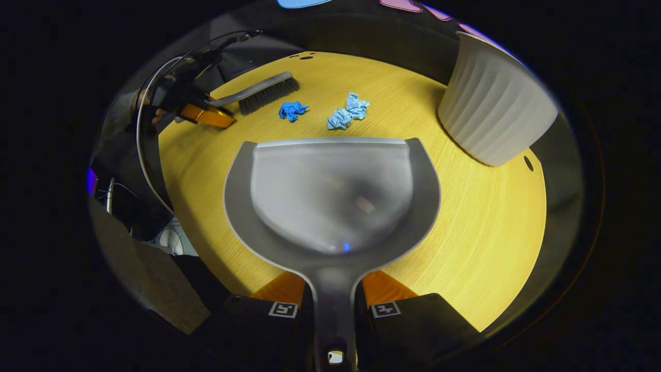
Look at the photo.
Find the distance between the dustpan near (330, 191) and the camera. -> 6.9in
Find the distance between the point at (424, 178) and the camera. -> 6.2in
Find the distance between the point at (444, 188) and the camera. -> 8.0in
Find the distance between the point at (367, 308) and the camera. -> 2.8in
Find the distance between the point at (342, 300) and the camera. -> 3.5in
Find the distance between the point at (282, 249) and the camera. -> 5.5in
